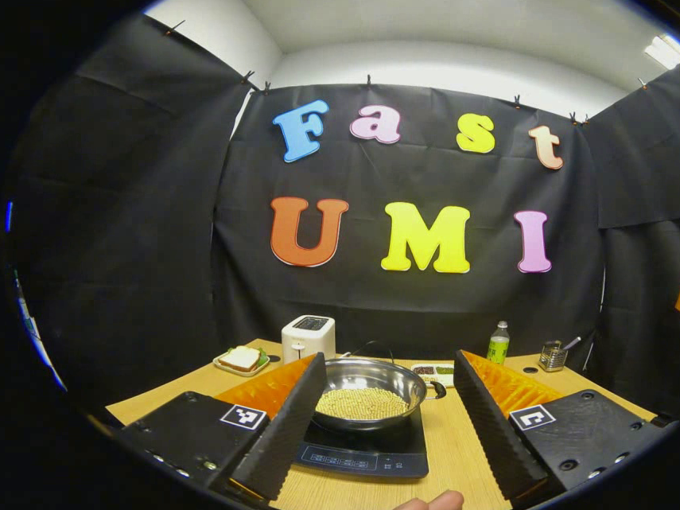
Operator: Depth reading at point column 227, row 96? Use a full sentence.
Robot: Looking through the camera, point column 227, row 96 is about 0.923m away.
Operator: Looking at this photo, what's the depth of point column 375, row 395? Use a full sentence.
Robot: In this image, the depth of point column 375, row 395 is roughly 0.493m.
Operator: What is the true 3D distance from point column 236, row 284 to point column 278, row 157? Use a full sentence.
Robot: The vector from point column 236, row 284 to point column 278, row 157 has a length of 0.624m.
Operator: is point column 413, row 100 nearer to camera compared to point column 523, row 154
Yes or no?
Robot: No.
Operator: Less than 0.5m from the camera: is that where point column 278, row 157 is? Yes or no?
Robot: No.
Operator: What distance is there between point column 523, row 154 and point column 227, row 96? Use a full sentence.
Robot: Going straight from point column 523, row 154 to point column 227, row 96 covers 1.423m.
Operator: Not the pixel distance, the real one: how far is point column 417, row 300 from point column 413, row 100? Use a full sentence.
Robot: Taking depth into account, point column 417, row 300 and point column 413, row 100 are 1.006m apart.
